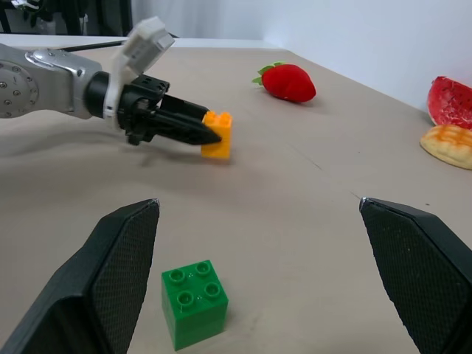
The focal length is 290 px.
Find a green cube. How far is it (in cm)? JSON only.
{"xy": [193, 302], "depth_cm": 15.3}
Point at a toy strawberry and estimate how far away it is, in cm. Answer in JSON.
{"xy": [289, 82], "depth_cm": 49.5}
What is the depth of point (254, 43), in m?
0.856
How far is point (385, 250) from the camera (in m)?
0.086
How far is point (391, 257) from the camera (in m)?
0.083
